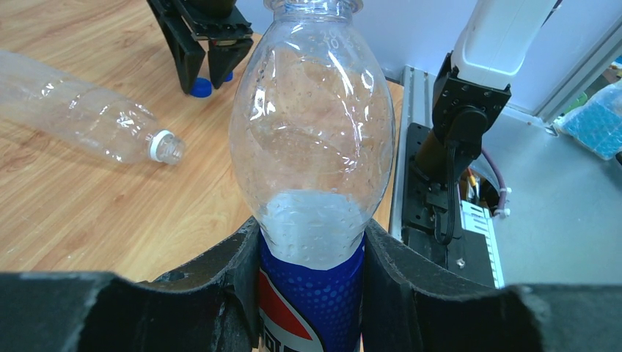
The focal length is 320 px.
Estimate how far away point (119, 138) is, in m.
0.290
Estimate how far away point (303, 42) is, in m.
0.090
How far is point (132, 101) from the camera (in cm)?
30.5
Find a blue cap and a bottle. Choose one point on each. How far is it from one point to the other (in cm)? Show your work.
Blue cap: pixel (202, 88), depth: about 41.3 cm
Bottle: pixel (50, 102), depth: about 28.2 cm
Offset across the image: about 10.2 cm
Depth offset = 41.3 - 28.2 = 13.1 cm
Straight-line distance = sqrt(offset across the image^2 + depth offset^2) = sqrt(10.2^2 + 13.1^2) = 16.6 cm
